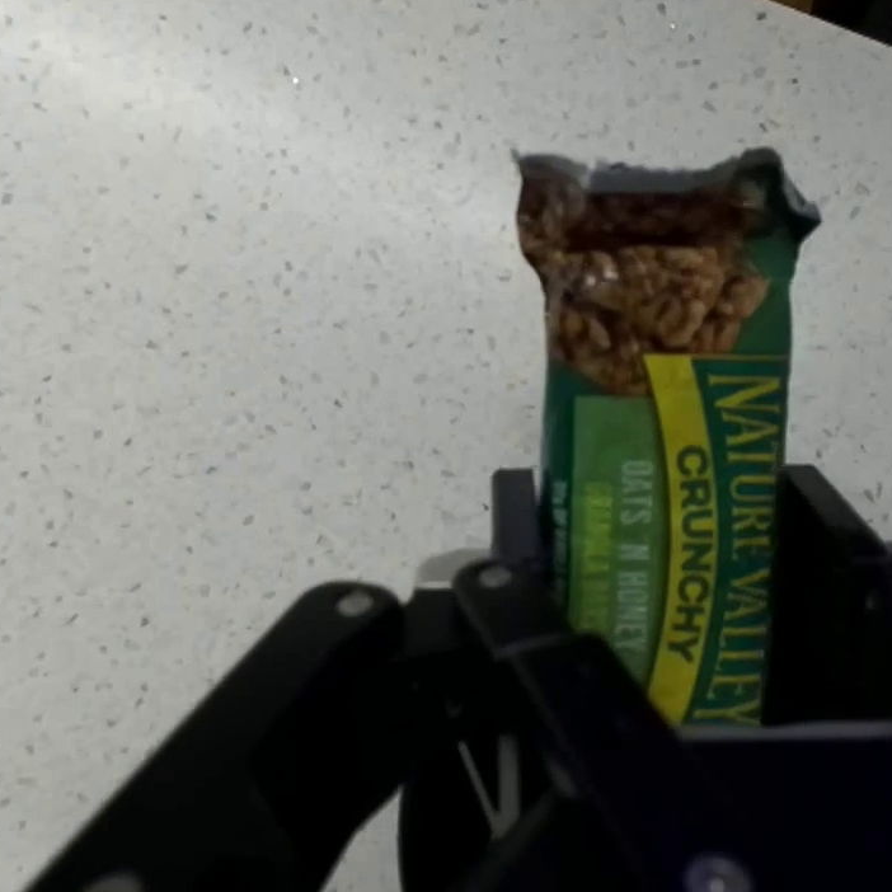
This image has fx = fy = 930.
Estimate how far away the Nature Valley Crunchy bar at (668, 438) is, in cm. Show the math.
True size ≈ 3.8 cm
Edges: (544, 442), (783, 435)
Size in the image = √((783 - 544)² + (442 - 435)²) = 239 px
Distance from the camera = focal length × true size / size in the image = 930 × 3.8 / 239 = 14.8 cm
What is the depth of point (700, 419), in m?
0.15
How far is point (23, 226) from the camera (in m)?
0.26
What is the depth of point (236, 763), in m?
0.09
